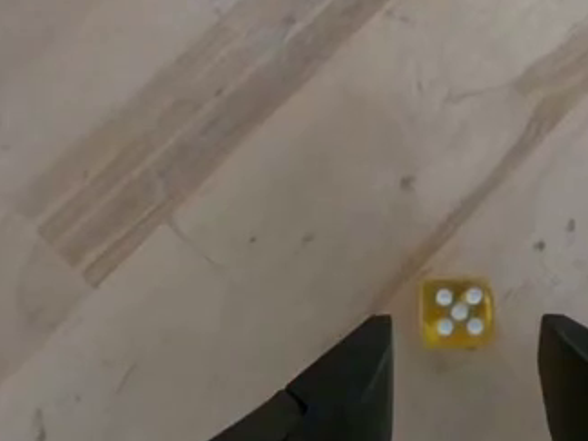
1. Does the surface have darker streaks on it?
Yes, brown streaks.
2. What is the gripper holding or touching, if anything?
The gripper doesn't appear to be holding or touching anything.
3. How far is the tiny yellow die at pixel (456,313) from where the picture was taken?
12.2 centimeters
4. What distance separates the spot at pixel (28,289) from the camera?
14.0 centimeters
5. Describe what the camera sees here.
A small see-through yellow die with white dots sits on a light wooden surface with darker brown streaks and a few dark specks. Two black gripper fingers reach in from the bottom and right edges of the view, one on either side of the die.
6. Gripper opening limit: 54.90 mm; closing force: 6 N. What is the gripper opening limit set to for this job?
The gripper opening limit is 54.90 mm.
7. Give me the depth of the spot at pixel (244,392).
13.0 centimeters
